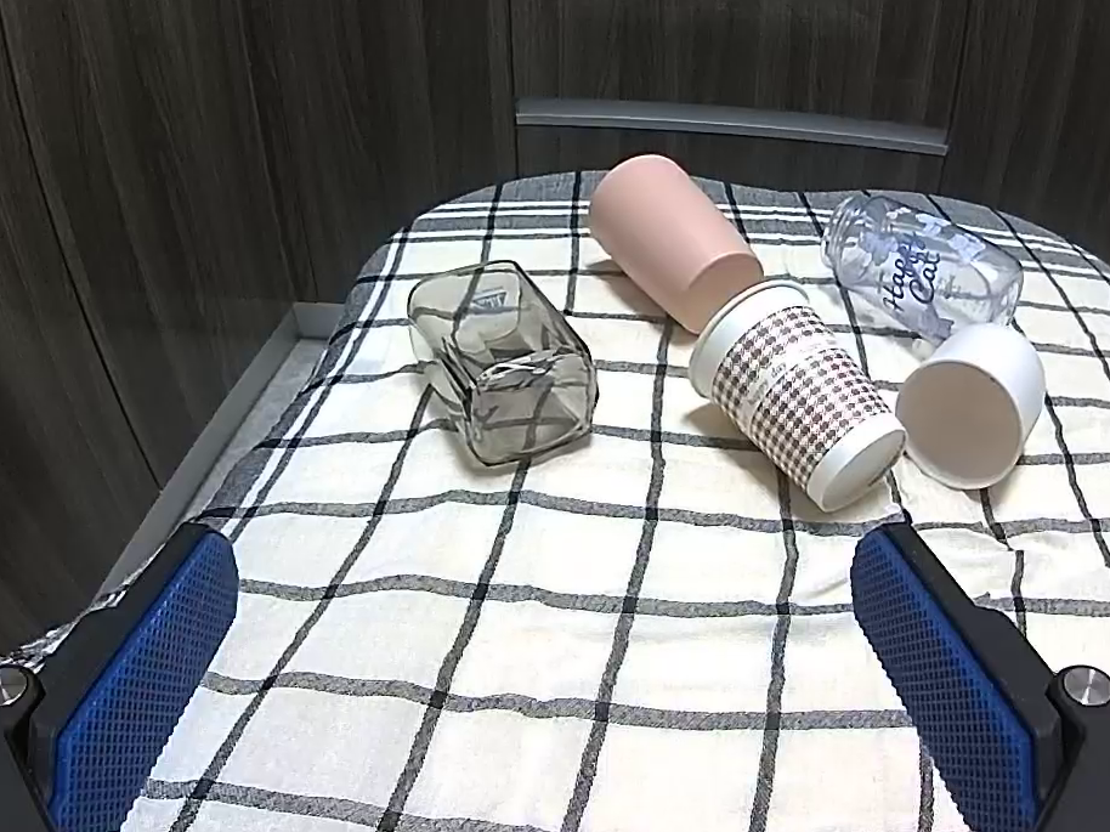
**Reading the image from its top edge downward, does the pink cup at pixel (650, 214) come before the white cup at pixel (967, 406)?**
yes

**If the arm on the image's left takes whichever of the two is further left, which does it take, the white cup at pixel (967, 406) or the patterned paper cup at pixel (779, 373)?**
the patterned paper cup

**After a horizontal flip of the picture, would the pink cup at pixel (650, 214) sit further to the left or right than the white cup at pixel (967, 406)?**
right

